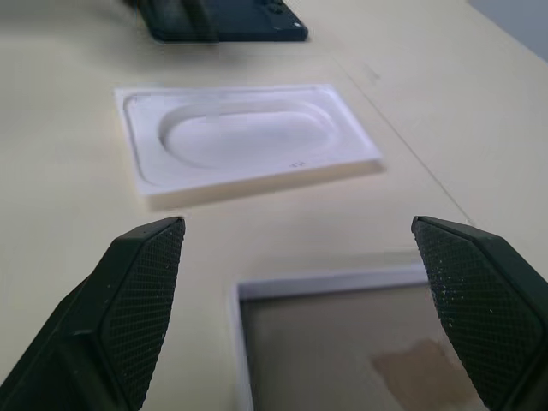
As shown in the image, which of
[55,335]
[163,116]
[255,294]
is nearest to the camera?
[55,335]

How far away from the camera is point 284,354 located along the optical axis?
0.511ft

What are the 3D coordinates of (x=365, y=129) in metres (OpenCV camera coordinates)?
(0.080, -0.064, 0.284)

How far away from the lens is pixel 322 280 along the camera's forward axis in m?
0.178

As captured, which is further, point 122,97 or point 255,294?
point 122,97

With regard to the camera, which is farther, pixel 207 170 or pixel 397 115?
pixel 397 115

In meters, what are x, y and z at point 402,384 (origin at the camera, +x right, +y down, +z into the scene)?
(0.062, 0.084, 0.156)

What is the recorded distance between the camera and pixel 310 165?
23.8 centimetres

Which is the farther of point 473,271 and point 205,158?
point 205,158

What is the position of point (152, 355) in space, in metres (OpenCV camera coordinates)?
(-0.026, 0.034, 0.075)

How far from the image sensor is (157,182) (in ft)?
0.647

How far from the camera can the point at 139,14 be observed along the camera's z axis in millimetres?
308

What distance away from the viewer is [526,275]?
0.064 metres

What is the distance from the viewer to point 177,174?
0.205 meters

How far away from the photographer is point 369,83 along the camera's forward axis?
332mm

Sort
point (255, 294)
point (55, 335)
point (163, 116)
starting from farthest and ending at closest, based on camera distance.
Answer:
point (163, 116), point (255, 294), point (55, 335)

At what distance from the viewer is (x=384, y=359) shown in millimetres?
162

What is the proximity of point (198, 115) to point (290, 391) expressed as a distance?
0.189 meters

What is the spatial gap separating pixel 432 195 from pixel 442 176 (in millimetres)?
27

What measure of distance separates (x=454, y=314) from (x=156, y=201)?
0.532ft

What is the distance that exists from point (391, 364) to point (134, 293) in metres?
0.141
